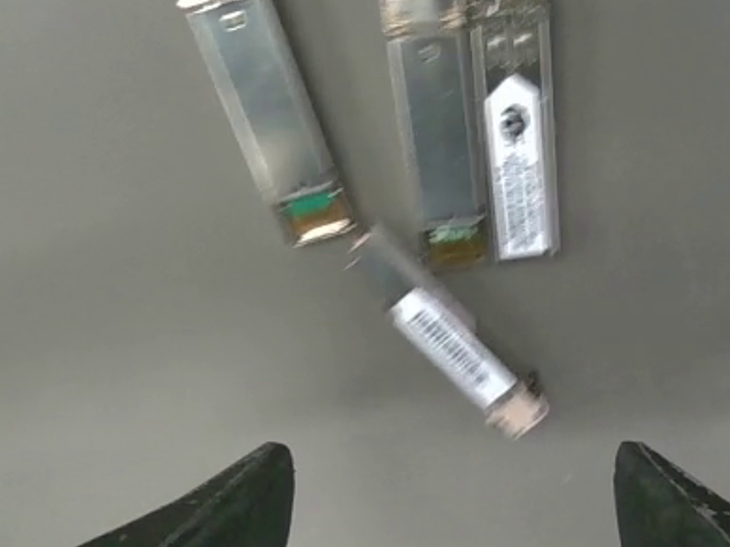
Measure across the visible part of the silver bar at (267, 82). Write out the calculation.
Physical span ≈ 1.6 cm
Endpoints: (221, 99), (298, 71)
Apparent span = √((298 - 221)² + (99 - 71)²) = 82 px
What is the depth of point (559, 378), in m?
0.175
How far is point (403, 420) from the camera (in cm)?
17.9
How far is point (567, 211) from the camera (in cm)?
15.6
